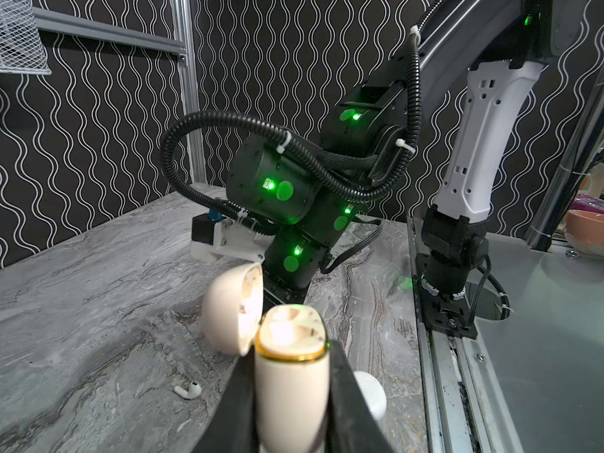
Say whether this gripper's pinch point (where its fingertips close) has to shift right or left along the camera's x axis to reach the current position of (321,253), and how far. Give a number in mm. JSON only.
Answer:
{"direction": "right", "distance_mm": 22}

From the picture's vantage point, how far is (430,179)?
68.0 cm

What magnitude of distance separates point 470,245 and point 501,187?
37.7 cm

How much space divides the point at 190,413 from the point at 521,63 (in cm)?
51.9

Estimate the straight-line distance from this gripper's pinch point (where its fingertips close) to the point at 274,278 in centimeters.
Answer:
16.2

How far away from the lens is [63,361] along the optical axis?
317 mm

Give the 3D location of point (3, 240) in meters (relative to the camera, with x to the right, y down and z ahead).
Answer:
(-0.576, 0.025, 0.473)

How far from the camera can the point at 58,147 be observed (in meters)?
0.526

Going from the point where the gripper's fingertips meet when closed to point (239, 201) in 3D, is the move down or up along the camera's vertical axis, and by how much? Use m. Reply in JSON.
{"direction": "up", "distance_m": 0.064}

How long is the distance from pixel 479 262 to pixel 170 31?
943 millimetres

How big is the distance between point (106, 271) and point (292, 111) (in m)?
0.581

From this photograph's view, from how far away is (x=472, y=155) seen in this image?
34.2 centimetres

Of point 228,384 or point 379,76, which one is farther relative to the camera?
point 379,76

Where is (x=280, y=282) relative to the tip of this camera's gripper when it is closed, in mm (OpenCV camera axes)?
(-19, 6, 160)

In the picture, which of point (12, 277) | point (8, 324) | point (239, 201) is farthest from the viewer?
point (12, 277)

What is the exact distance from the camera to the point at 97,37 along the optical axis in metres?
0.526

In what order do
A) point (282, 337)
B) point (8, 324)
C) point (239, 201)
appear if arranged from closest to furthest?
point (282, 337) → point (239, 201) → point (8, 324)

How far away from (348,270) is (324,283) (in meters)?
0.066

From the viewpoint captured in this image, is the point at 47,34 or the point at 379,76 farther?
the point at 47,34

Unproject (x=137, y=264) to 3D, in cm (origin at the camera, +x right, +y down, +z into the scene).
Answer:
(-31.9, 6.8, 48.4)

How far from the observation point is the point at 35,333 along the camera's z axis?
34.5cm

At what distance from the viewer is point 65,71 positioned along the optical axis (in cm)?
50.9

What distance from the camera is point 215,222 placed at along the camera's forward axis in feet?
0.897

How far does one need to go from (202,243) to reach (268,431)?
0.233 m

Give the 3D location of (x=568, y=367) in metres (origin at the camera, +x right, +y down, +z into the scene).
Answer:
(0.358, 0.176, 0.363)

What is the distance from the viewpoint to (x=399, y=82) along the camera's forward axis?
0.741 ft

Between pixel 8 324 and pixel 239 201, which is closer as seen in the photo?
pixel 239 201
